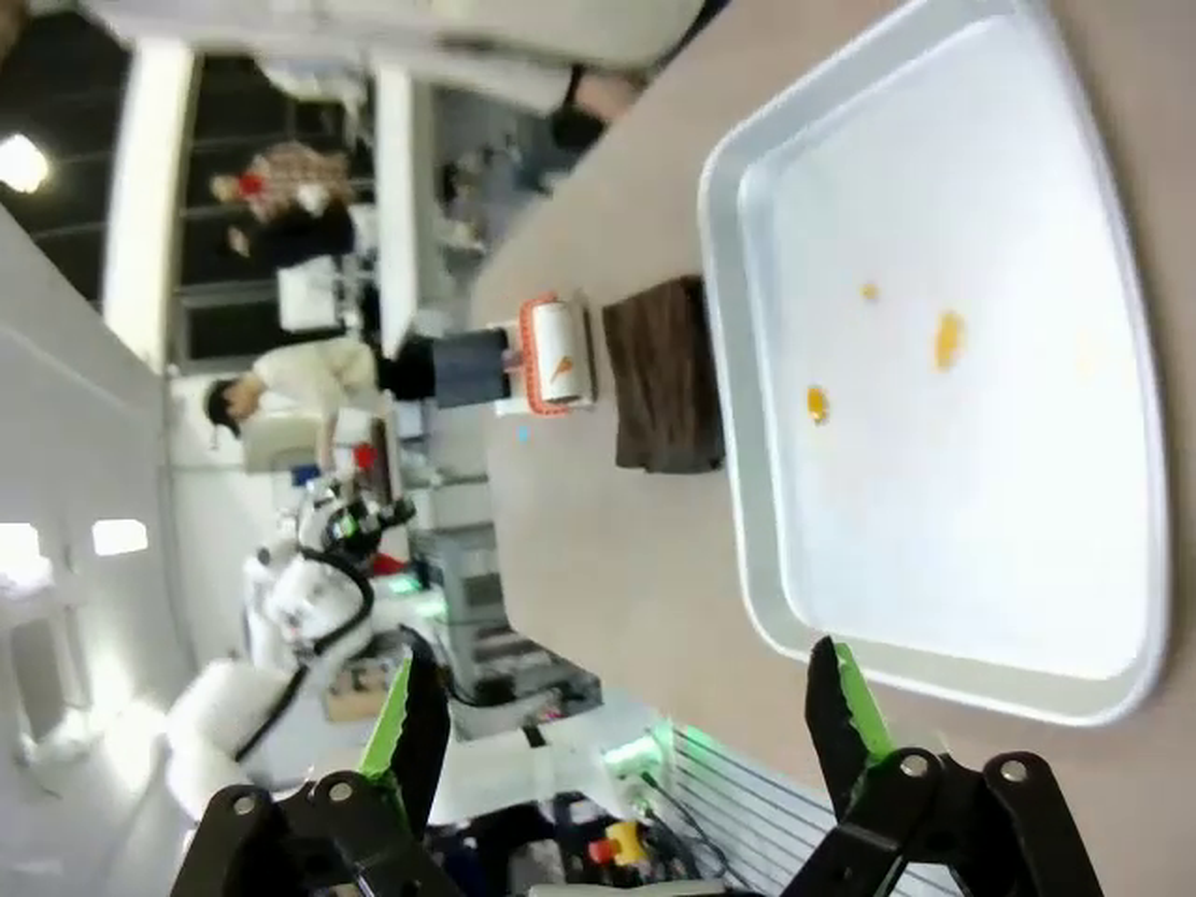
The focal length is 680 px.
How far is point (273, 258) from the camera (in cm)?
380.0
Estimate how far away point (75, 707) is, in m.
2.51
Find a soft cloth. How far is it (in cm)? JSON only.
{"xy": [658, 335], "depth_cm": 58.2}
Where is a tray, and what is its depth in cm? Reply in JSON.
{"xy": [916, 243], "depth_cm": 33.2}
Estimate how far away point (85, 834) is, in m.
2.18
